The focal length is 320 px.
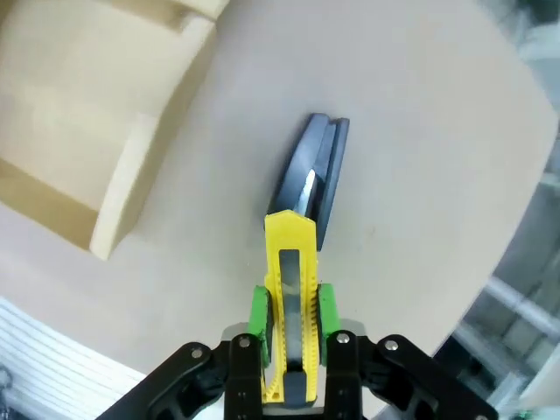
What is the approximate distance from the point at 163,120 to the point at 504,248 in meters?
0.453

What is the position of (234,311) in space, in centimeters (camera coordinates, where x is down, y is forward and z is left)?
(10.0, 32.3, 4.9)

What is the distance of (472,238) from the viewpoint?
35.5 cm

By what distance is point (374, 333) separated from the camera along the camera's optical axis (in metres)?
0.367

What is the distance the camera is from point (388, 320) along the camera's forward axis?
364 millimetres

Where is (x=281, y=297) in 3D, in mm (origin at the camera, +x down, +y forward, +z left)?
(34, 130, 0)

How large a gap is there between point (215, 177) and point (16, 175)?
21.1 cm

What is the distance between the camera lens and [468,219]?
1.131 ft

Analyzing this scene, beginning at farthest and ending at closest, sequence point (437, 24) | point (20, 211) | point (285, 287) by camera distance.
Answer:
point (437, 24), point (20, 211), point (285, 287)

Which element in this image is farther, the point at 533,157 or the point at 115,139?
the point at 533,157

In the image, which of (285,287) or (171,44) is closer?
(285,287)

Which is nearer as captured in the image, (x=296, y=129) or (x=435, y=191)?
(x=296, y=129)

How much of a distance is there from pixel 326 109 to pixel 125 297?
0.279 metres

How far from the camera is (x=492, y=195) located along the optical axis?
344 mm

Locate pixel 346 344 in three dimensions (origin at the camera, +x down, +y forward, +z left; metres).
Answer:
(0.043, 0.100, -0.022)

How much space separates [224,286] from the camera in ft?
1.030

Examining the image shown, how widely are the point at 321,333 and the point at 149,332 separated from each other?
27.3 cm

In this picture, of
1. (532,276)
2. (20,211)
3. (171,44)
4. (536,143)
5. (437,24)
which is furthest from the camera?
(532,276)

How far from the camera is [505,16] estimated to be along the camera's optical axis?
0.285 m

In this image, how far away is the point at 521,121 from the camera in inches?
12.70

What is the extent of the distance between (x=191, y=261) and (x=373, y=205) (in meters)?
0.193

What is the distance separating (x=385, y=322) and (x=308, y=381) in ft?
0.870

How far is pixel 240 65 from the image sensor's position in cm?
25.9
